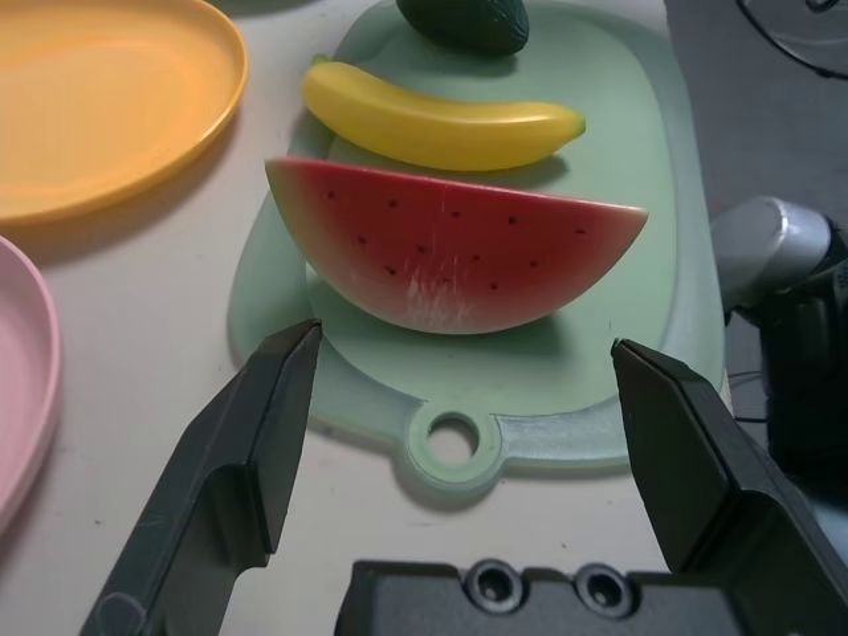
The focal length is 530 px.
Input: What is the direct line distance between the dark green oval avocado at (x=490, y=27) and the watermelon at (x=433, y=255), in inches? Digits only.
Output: 7.9
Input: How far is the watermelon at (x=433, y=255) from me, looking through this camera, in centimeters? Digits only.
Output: 17.5
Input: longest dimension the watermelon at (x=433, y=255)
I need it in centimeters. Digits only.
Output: 10.5
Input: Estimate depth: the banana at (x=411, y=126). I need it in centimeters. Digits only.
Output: 25.3
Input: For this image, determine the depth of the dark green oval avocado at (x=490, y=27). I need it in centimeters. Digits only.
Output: 30.4
